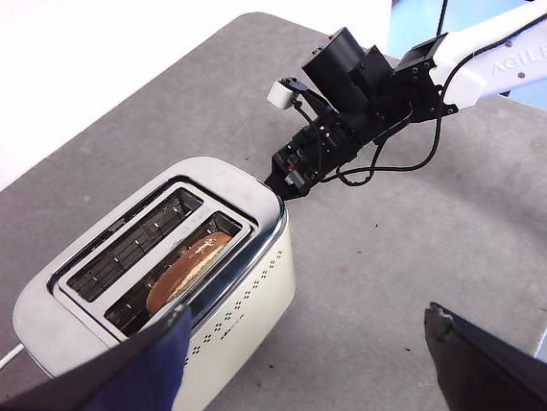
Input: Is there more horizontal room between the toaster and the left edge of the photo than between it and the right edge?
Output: no
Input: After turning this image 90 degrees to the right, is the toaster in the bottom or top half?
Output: top
